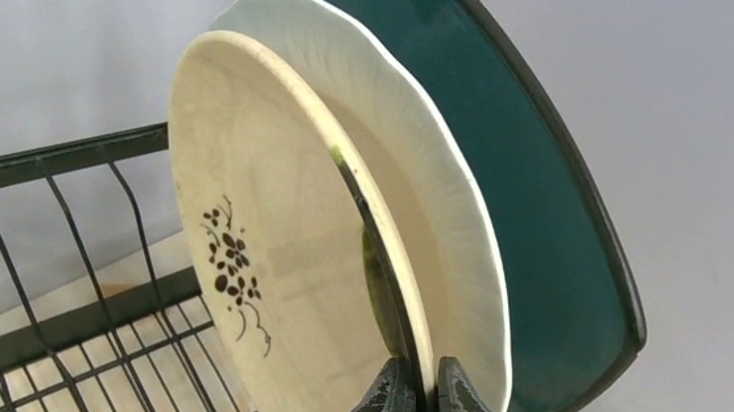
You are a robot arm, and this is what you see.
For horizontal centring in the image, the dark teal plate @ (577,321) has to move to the left.
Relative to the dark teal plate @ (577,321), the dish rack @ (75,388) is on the left in the image.
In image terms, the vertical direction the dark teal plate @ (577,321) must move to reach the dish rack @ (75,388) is down.
